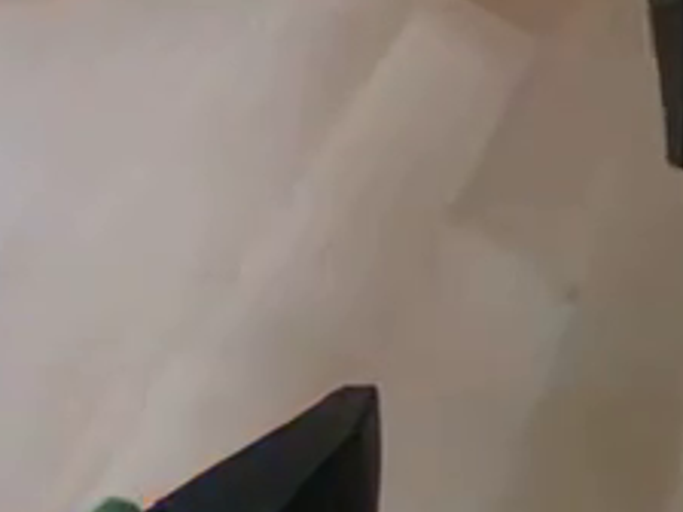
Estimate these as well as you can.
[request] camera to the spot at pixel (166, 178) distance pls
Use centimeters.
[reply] 30.1 cm
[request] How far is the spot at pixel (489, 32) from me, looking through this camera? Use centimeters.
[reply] 37.5 cm
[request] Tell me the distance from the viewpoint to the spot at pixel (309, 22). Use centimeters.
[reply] 35.2 cm
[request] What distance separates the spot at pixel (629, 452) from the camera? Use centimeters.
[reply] 29.1 cm
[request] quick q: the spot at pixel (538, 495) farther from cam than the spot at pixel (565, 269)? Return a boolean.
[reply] false
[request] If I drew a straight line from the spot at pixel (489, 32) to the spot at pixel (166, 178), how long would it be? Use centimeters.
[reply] 14.5 cm
